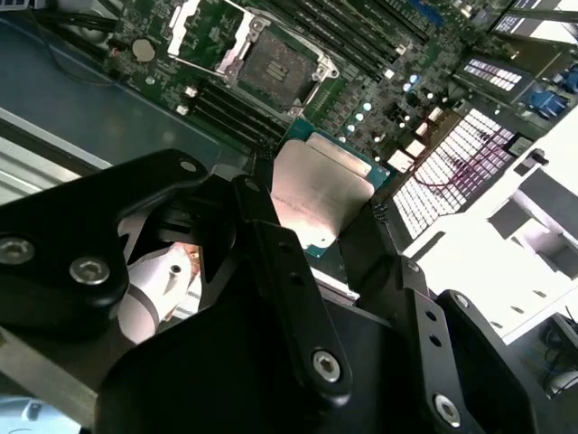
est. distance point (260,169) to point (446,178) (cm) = 22.8
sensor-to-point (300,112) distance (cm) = 35.7
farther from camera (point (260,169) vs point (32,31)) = point (32,31)
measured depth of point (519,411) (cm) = 8.0
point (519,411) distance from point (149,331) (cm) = 37.8
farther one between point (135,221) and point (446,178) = point (446,178)
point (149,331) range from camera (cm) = 38.8
